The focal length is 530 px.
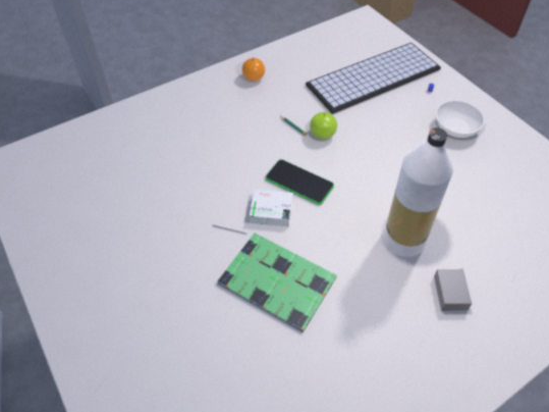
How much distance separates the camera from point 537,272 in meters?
1.049

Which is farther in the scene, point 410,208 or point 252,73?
point 252,73

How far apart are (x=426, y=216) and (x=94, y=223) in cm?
68.0

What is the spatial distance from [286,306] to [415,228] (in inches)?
11.10

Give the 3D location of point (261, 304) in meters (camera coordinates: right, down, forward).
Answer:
(-0.024, 0.184, 1.005)

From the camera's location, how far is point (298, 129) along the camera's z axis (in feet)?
4.210

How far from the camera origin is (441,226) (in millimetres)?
1118

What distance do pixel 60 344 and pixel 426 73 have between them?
108.6cm

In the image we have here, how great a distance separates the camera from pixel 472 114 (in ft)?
4.243

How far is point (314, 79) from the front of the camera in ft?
4.552

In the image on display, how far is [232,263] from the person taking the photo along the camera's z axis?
1059 millimetres

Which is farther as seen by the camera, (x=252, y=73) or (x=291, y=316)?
(x=252, y=73)

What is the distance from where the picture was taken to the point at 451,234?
3.630ft

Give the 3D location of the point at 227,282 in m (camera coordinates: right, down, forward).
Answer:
(-0.090, 0.148, 1.033)

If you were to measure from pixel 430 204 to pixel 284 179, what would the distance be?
365 mm

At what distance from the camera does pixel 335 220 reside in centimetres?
113.0
